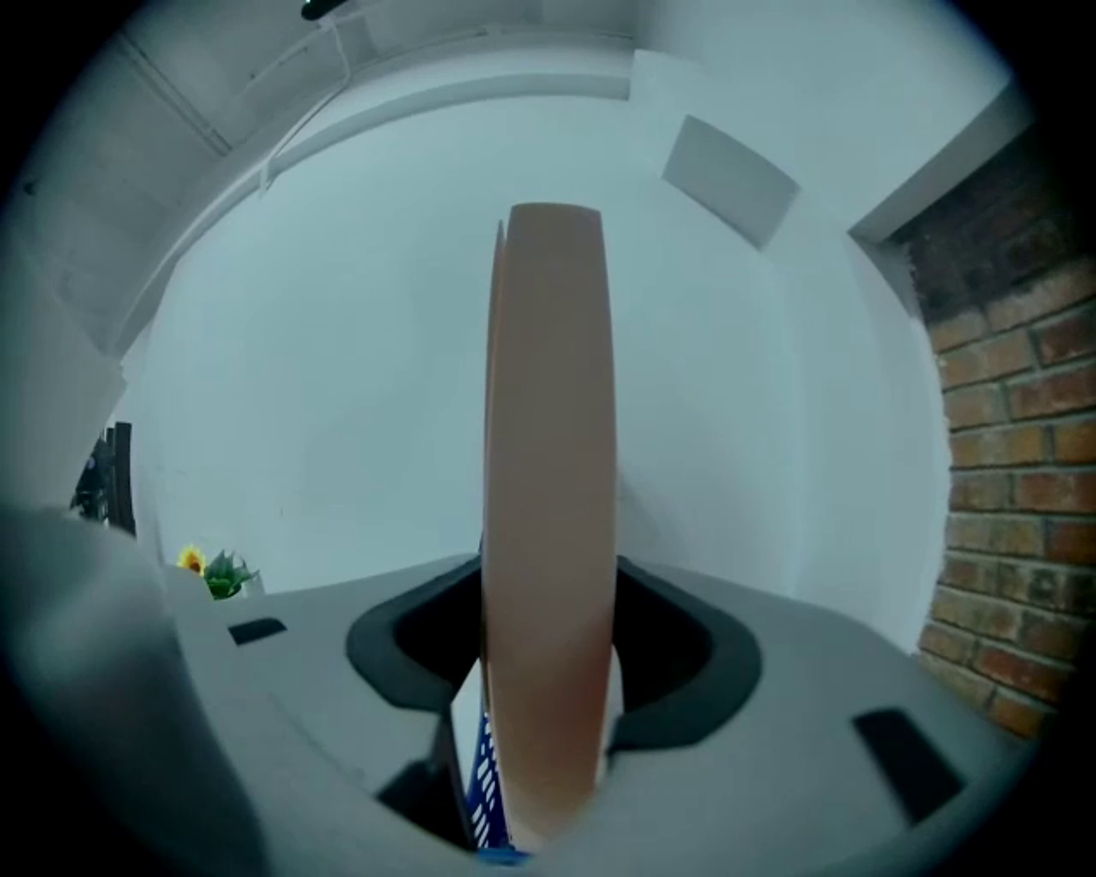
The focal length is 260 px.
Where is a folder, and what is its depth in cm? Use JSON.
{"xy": [550, 499], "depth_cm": 7.3}
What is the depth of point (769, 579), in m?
0.277
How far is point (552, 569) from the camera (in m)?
0.069
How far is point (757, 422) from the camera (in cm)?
30.3
